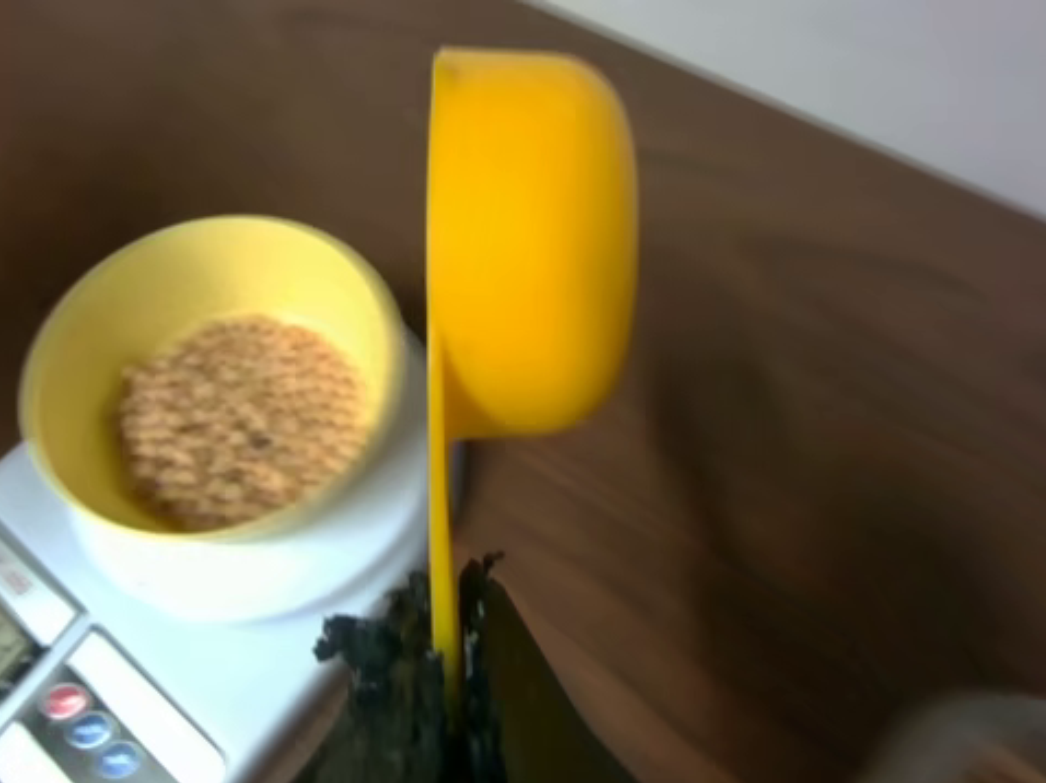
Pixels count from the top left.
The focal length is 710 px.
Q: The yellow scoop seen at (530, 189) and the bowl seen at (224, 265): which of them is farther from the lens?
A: bowl
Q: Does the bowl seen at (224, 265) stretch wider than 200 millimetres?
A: Nope.
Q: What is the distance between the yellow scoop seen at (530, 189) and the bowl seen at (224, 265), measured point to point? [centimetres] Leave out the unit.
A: 19.0
